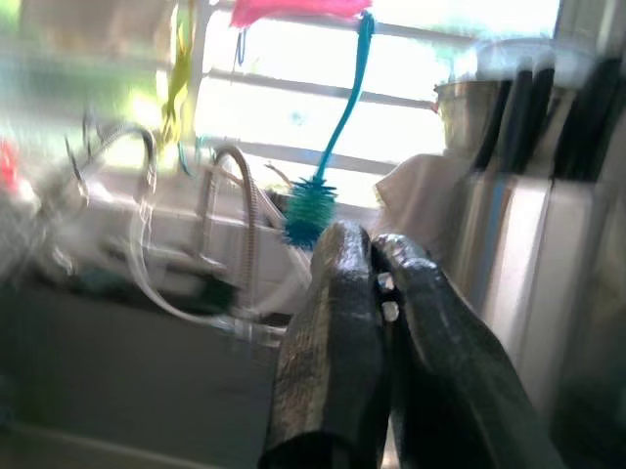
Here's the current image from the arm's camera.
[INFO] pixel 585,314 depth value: 30.5 centimeters
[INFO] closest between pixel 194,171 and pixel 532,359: pixel 532,359
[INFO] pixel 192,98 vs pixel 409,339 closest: pixel 409,339
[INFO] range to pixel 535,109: 33.5 centimeters
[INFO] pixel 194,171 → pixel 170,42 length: 20.1 centimeters
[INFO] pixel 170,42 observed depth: 58.1 centimeters
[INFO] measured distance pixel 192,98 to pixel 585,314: 55.0 centimeters
